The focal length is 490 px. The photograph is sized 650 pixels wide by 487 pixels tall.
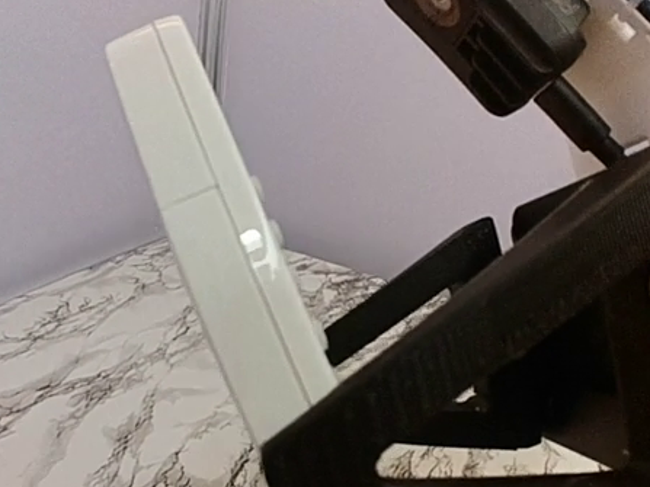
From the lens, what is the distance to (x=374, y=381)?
0.203 feet

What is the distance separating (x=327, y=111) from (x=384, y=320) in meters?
0.613

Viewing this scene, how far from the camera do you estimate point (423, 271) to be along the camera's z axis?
0.127 m

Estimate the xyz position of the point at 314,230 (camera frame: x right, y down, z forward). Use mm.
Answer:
(-16, -20, 759)

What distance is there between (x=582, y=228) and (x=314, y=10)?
70.1 centimetres

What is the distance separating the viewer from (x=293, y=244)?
2.578 ft

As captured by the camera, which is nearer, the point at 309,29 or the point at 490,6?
the point at 490,6

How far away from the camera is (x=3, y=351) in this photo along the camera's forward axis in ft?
1.380

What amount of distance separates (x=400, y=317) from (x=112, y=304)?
1.622 feet

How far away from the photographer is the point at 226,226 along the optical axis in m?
0.071

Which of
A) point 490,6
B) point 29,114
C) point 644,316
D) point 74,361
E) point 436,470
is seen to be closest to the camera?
point 644,316

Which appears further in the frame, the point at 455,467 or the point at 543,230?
the point at 455,467

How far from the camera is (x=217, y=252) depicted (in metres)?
0.070

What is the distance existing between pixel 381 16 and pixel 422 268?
0.591 metres

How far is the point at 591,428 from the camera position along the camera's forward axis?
99 millimetres

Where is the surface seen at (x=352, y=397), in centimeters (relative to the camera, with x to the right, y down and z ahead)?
(0.4, 2.0, 6.2)

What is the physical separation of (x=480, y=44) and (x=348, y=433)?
84 mm

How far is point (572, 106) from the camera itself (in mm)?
101

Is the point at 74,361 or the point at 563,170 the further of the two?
the point at 563,170

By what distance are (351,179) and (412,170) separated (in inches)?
3.72

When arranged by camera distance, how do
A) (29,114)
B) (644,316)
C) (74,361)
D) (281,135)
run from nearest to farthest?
(644,316), (74,361), (29,114), (281,135)

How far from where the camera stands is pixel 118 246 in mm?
704

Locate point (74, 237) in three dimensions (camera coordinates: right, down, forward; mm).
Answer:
(-349, -14, 629)
